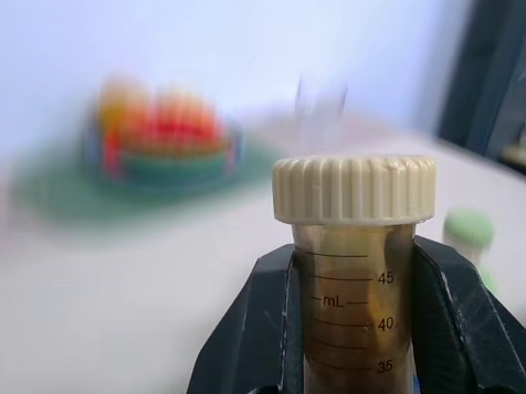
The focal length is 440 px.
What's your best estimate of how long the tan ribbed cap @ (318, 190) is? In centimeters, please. 3.2 cm
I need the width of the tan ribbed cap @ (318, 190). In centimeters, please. 1.3 cm
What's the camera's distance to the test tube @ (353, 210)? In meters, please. 0.081 m
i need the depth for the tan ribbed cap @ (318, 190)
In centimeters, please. 8.3 cm
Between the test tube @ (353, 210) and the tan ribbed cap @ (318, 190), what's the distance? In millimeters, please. 8 mm
